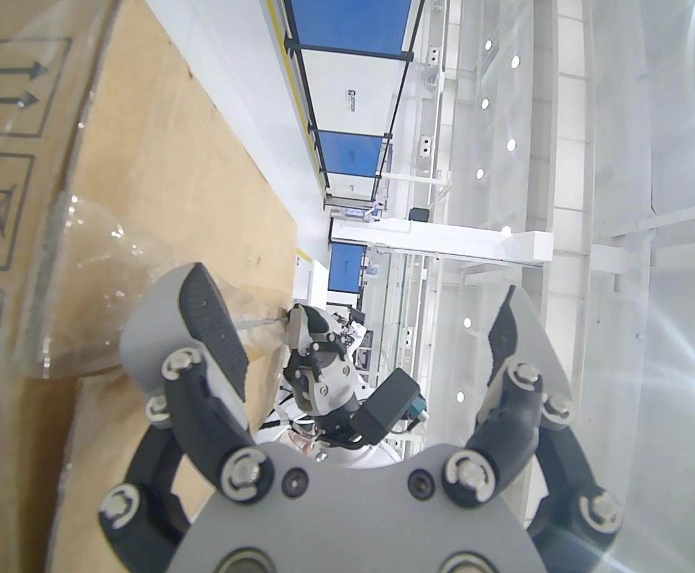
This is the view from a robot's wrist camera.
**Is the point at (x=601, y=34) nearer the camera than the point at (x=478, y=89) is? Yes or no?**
yes

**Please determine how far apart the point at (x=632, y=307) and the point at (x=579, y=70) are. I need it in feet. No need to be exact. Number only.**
12

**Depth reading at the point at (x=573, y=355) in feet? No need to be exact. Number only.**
14

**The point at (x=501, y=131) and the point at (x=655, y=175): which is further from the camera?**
point at (x=501, y=131)

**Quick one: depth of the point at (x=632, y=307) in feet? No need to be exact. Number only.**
11

